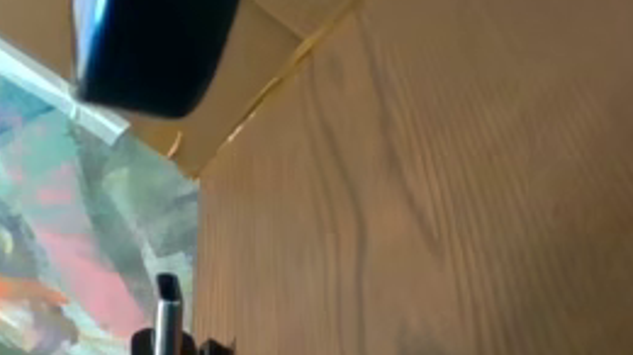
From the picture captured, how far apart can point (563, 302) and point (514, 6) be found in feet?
0.880

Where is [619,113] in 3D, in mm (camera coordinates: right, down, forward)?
(152, -31, 464)

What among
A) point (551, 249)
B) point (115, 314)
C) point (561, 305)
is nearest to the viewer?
point (561, 305)

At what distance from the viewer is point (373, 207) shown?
0.594m

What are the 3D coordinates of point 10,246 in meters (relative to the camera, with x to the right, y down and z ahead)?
(-0.401, 0.088, 0.991)

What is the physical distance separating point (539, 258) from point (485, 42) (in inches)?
8.60

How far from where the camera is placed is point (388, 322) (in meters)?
0.503

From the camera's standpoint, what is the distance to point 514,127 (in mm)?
524

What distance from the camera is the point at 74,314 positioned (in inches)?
41.68

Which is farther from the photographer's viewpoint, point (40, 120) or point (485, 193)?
point (40, 120)

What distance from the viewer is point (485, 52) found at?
605mm

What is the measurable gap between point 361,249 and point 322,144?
0.561ft

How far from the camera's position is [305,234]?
0.650 metres

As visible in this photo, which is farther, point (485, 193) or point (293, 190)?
point (293, 190)

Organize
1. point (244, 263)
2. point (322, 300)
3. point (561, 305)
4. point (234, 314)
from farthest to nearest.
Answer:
1. point (244, 263)
2. point (234, 314)
3. point (322, 300)
4. point (561, 305)

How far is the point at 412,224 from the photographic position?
54.4 centimetres

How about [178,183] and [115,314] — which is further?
[115,314]

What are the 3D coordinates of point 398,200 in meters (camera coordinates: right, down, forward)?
(0.053, 0.017, 0.575)

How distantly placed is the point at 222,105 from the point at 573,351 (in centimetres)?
59.6

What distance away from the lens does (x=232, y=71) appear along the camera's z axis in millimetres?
901

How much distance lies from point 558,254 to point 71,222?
0.703m

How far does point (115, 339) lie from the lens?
1089 mm

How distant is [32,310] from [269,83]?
1.519 feet
